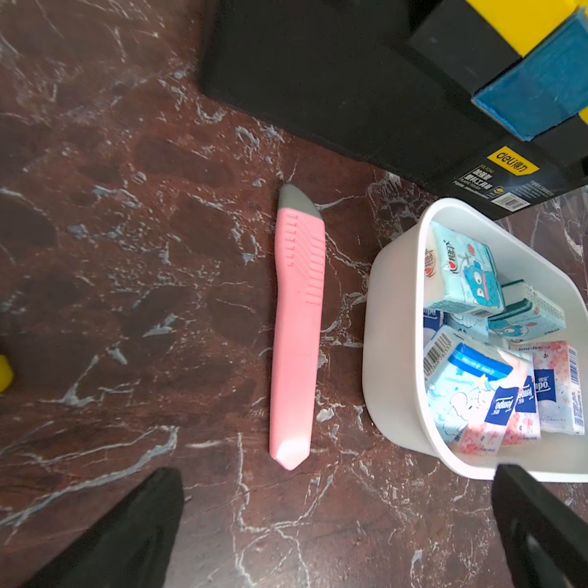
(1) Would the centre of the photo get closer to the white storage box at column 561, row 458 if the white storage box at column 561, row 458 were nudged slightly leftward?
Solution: Yes.
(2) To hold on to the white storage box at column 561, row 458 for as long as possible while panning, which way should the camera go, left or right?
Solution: Right.
